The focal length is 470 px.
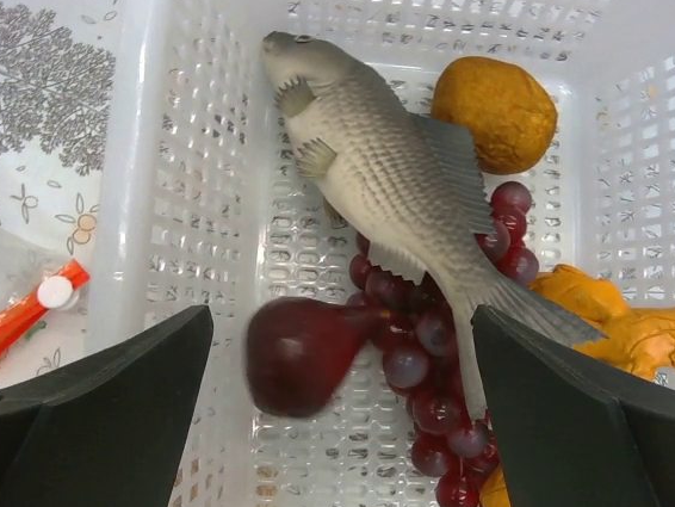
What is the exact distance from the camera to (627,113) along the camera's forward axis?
248 millimetres

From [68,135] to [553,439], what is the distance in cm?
27.3

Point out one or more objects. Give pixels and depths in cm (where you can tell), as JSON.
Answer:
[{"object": "grey fish", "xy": [382, 175], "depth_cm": 20.2}, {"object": "clear basket", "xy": [177, 147]}]

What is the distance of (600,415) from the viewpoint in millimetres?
74

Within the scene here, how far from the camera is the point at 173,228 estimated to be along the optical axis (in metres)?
0.177

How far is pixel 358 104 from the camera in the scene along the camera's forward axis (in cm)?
21.6

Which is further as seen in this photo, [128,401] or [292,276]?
[292,276]

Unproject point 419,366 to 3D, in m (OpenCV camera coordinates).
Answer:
(0.034, 0.047, 0.195)

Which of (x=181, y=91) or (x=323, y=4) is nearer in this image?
(x=181, y=91)

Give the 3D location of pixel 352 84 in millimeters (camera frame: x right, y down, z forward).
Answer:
(7, -80, 220)

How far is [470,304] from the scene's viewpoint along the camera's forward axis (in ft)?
0.571

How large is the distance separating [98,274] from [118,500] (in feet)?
0.267

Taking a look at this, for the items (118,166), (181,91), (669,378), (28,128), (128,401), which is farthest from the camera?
(28,128)

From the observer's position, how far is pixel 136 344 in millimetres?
109

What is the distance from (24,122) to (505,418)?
27.9 cm

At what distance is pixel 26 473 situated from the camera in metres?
0.065

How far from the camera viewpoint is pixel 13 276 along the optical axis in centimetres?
24.7
